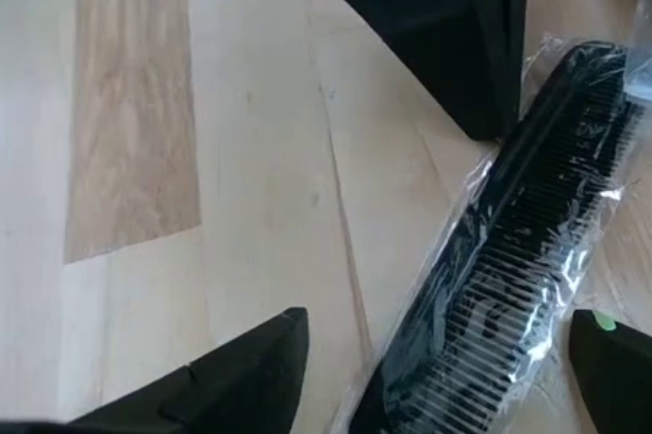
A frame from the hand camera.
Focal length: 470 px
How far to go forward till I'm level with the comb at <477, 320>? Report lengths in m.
The comb at <477, 320> is 0.005 m ahead.

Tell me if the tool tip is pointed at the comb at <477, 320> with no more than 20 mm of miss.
Yes

